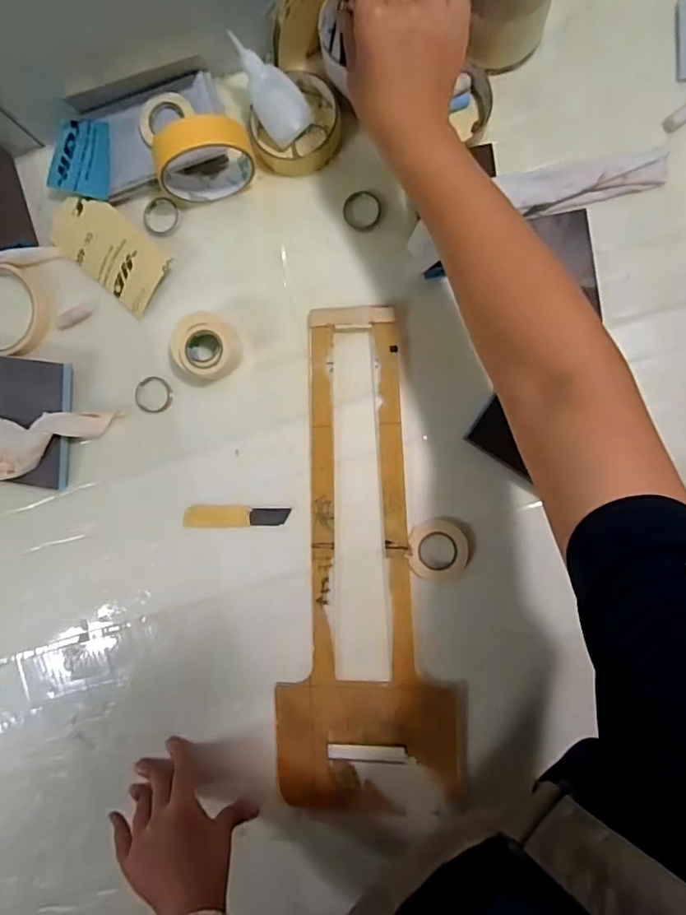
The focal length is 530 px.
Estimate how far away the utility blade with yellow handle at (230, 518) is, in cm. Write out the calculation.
Endpoints: (183, 517), (288, 517)
Physical span ~ 9.8 cm
Apparent span = 288 - 183 = 105 px
Distance from the camera = focal length * physical span / apparent span = 530 * 9.8 / 105 = 49.5 cm
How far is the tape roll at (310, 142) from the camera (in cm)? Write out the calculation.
Endpoints: (294, 70), (294, 177)
Physical span ~ 9.6 cm
Apparent span = 177 - 70 = 107 px
Distance from the camera = focal length * physical span / apparent span = 530 * 9.6 / 107 = 47.6 cm
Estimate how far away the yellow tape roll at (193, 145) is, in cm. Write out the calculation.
Endpoints: (152, 158), (254, 158)
Physical span ~ 8.8 cm
Apparent span = 254 - 152 = 102 px
Distance from the camera = focal length * physical span / apparent span = 530 * 8.8 / 102 = 45.7 cm
